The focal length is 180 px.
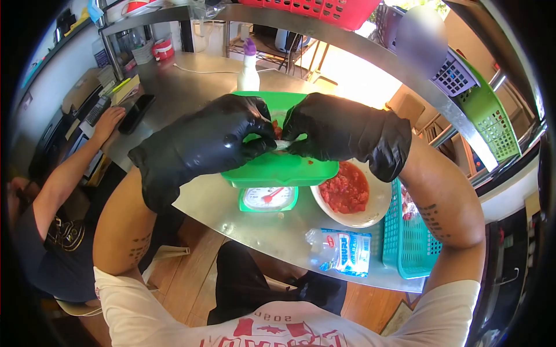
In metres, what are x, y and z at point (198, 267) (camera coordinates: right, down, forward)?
(-0.523, 0.592, 0.957)

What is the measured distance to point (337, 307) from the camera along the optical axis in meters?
0.472

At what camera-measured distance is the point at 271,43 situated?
0.899m

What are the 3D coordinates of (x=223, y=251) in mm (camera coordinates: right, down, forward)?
(-211, 287, 612)

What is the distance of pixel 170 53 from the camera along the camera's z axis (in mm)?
605

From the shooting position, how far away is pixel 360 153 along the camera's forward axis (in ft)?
0.518

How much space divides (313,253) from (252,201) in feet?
0.580

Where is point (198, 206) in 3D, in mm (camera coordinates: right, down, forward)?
(-186, 71, 375)

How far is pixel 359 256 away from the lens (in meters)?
0.345

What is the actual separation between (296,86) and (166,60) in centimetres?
67.1

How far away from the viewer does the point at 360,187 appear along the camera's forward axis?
422 mm

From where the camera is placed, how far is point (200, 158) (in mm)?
145

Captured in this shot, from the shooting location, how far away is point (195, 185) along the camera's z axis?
0.389 metres

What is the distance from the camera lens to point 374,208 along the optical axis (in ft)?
1.229
